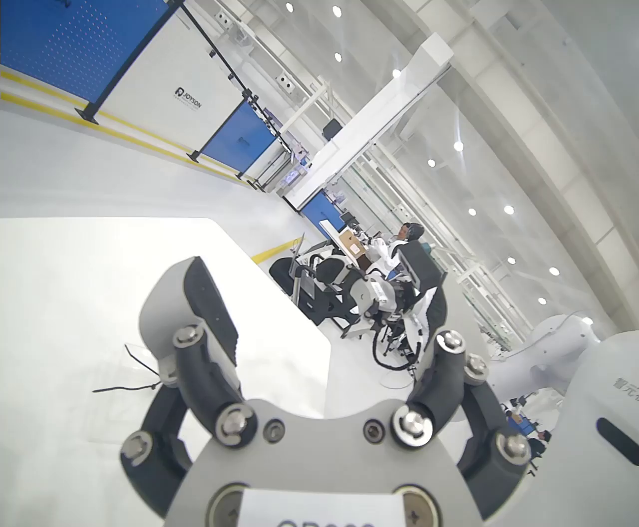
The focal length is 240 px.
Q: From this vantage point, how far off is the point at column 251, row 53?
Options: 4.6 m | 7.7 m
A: 4.6 m
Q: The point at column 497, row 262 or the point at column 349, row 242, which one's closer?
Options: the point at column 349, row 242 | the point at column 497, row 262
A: the point at column 349, row 242
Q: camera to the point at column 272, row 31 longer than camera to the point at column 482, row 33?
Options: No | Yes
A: Yes
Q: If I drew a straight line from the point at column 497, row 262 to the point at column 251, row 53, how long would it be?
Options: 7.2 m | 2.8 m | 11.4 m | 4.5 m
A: 7.2 m
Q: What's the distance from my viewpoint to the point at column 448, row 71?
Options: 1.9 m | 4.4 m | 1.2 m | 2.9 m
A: 4.4 m
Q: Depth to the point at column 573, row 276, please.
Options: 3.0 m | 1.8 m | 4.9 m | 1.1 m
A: 4.9 m
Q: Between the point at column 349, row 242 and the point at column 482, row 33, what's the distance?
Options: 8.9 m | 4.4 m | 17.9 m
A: 4.4 m
